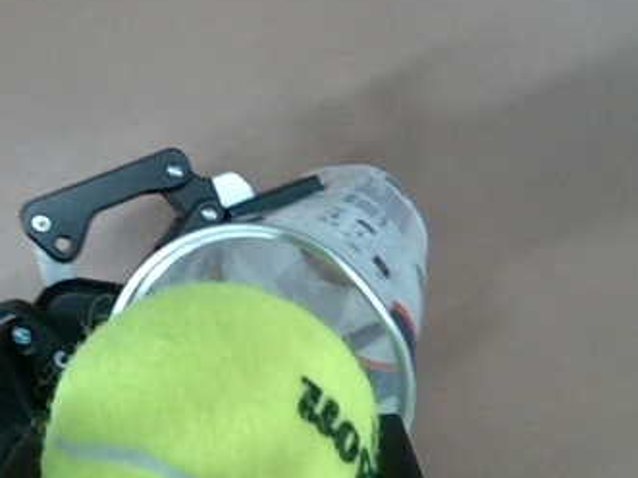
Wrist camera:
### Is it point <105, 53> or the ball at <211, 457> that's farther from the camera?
point <105, 53>

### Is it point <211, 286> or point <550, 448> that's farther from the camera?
point <550, 448>

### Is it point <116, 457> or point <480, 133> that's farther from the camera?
point <480, 133>

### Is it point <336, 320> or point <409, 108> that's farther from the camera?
point <409, 108>

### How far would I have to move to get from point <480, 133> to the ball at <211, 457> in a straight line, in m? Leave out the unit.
0.282

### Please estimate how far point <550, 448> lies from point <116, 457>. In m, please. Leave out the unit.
0.324

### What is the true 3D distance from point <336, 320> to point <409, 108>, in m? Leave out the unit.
0.212

